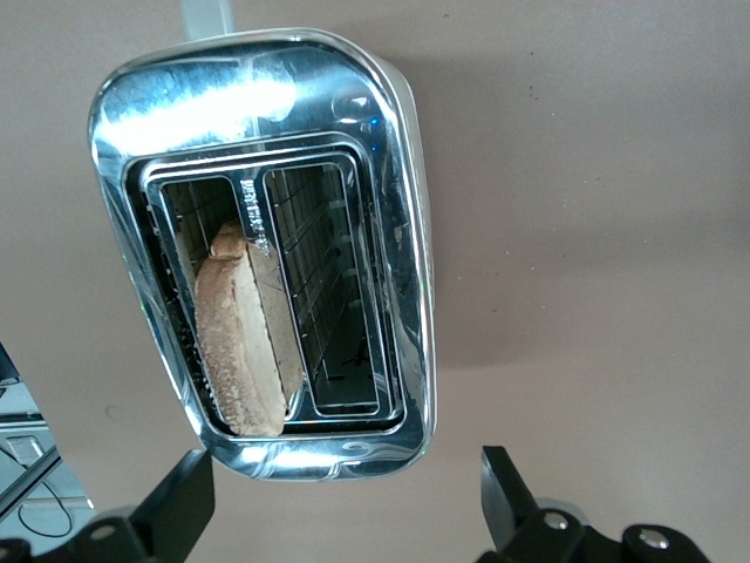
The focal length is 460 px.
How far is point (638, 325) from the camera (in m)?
0.42
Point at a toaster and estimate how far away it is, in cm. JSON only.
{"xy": [279, 134], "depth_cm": 19.6}
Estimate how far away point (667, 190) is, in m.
0.37
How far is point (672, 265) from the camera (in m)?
0.39
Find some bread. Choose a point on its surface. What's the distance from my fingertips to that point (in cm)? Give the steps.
Where the fingertips would meet: pixel (350, 458), depth ≈ 16.4 cm
Bread: pixel (243, 319), depth ≈ 20.1 cm
Forward = object depth − fingertip depth = 20.1 − 16.4 = 3.7 cm
Right of the fingertips ≈ -5.0 cm
Down from the fingertips ≈ -4.8 cm
Distance = √(forward² + right² + down²) = √(3.7² + (-5.0)² + (-4.8)²) = 7.9 cm
